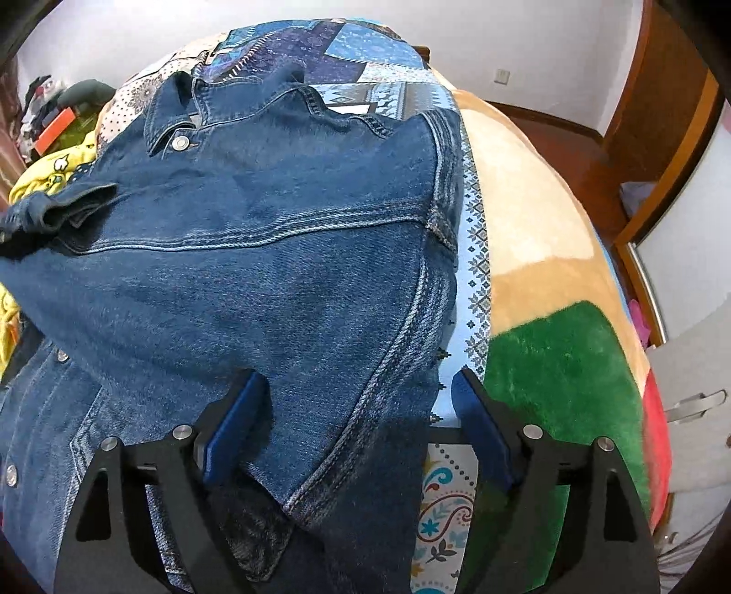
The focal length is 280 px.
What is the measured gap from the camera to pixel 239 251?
12.3 cm

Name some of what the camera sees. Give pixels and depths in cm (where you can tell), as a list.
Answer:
- dark blue denim jacket [255,255]: 12.1 cm
- patterned blue patchwork bedspread [346,50]

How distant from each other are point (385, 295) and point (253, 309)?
5.3cm

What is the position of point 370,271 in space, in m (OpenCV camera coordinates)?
(0.006, -0.012, 0.112)

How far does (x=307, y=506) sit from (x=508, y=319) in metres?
0.108

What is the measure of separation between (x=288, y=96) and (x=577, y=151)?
1.674 meters

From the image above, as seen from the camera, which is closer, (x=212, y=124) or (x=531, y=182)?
(x=531, y=182)

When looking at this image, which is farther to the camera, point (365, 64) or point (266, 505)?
point (365, 64)

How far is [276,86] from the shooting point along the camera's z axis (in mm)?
192

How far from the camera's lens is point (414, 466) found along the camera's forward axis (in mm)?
89

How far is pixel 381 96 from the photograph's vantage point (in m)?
0.227

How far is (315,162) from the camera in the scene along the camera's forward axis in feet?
0.518

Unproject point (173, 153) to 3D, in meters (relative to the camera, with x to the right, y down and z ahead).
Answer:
(-0.159, -0.129, 0.183)

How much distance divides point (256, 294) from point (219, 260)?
3.0cm

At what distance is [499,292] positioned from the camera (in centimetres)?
11.6

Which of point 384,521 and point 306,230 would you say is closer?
point 384,521

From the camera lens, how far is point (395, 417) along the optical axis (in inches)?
3.71

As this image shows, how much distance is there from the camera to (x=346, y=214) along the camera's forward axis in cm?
12.1
